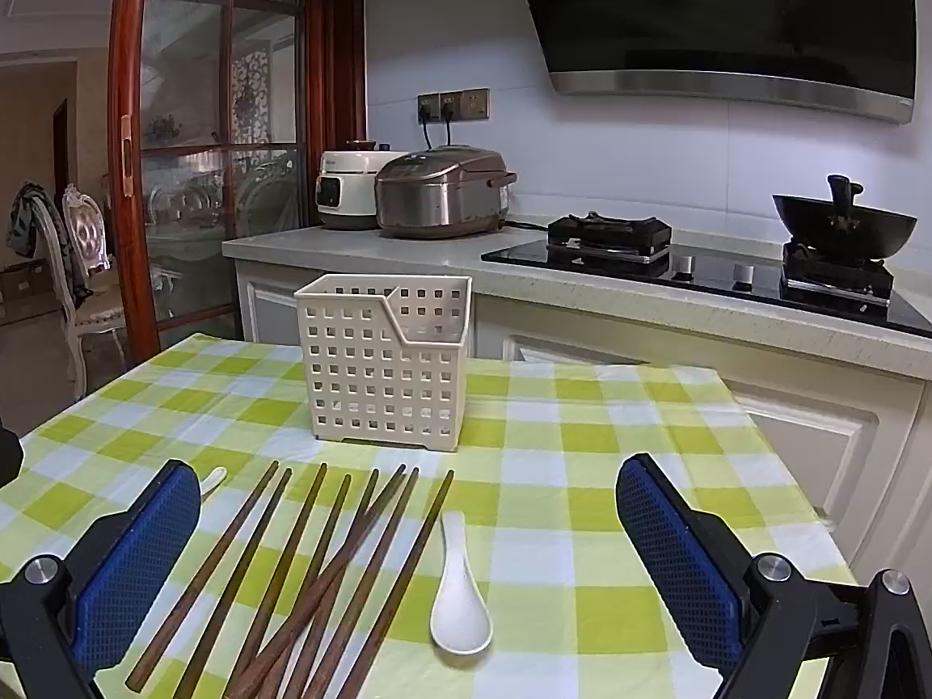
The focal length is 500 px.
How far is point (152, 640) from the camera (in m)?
0.227
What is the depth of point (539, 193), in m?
1.305
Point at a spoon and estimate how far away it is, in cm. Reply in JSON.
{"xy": [457, 619], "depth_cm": 25.1}
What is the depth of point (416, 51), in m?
1.427
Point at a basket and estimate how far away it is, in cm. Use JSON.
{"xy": [386, 342], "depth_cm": 42.5}
